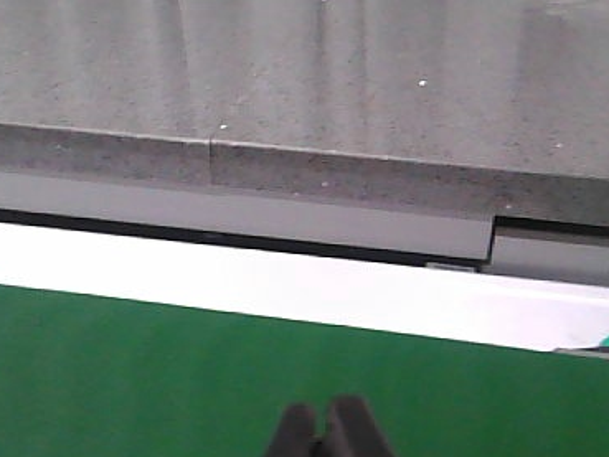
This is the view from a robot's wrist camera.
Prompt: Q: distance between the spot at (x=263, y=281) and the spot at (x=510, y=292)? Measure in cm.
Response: 19.0 cm.

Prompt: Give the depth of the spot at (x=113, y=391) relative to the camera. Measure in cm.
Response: 42.0 cm.

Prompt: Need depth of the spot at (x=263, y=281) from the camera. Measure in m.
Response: 0.625 m.

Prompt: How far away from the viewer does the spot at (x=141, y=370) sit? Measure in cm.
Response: 43.4 cm.

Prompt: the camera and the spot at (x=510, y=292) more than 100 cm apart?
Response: No.

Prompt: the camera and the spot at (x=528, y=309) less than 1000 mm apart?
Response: Yes.

